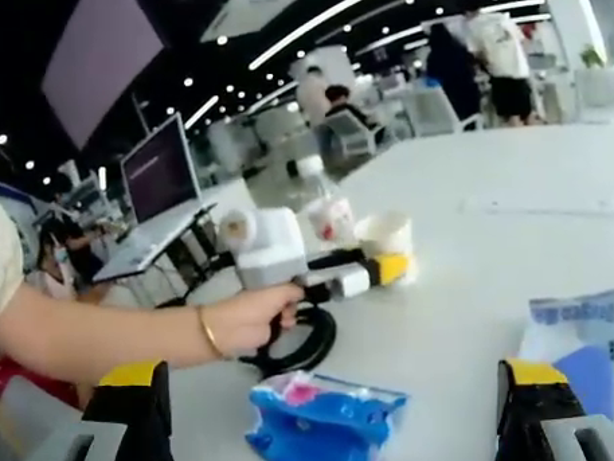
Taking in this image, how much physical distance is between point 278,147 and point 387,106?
7.684 feet

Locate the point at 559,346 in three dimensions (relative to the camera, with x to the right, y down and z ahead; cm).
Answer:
(21.4, 9.8, 15.7)

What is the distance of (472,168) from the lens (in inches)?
22.44

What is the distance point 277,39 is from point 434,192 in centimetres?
457.5

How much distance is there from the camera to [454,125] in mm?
1859

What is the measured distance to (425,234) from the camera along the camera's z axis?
419mm

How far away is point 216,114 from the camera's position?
15.398ft

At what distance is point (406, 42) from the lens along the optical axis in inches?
161.47

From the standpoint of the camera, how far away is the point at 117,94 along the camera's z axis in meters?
0.55

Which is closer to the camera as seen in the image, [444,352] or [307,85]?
[444,352]

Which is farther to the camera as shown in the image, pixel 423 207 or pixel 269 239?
pixel 423 207

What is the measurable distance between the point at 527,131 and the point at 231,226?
923 millimetres

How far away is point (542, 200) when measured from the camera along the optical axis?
13.48 inches

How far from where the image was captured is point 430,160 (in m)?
0.74

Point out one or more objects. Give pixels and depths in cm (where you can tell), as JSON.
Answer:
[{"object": "crumpled blue packet", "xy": [325, 432], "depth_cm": 17.9}, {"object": "laptop", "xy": [160, 176], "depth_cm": 69.6}, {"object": "blue-and-white packet", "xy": [583, 354]}, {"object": "white table", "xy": [540, 246], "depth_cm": 26.9}]

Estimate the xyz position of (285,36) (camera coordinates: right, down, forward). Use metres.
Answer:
(-0.409, -3.117, 3.835)

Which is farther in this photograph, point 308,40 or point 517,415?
point 308,40

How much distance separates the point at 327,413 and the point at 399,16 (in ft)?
18.64
